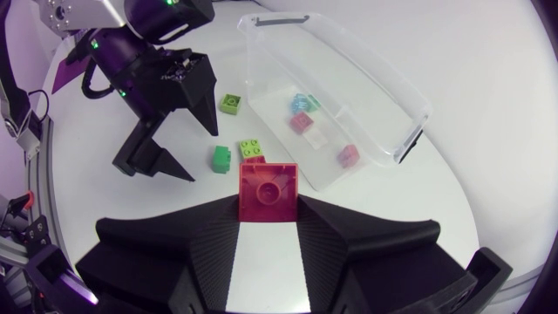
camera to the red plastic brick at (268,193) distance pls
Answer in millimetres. 99 mm
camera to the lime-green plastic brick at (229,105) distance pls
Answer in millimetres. 351 mm
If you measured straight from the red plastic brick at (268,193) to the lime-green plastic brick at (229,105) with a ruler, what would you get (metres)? 0.280 m
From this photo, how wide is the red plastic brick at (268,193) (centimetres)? 2.9 cm
